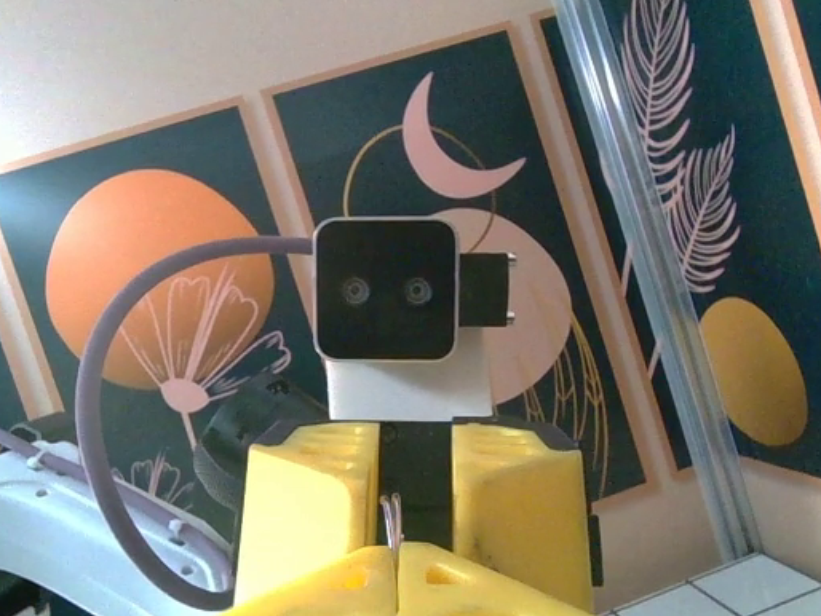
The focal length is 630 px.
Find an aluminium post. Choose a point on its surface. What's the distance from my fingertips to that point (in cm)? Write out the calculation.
Where the fingertips would meet: at (398, 580), depth ≈ 9.3 cm
Aluminium post: at (641, 216), depth ≈ 78.7 cm
Forward = object depth − fingertip depth = 78.7 − 9.3 = 69.4 cm
Right of the fingertips ≈ 31.9 cm
Down from the fingertips ≈ -20.0 cm
Distance = √(forward² + right² + down²) = √(69.4² + 31.9² + (-20.0)²) = 79.0 cm
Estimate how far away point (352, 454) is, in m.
0.124
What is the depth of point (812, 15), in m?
0.500
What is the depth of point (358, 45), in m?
0.769
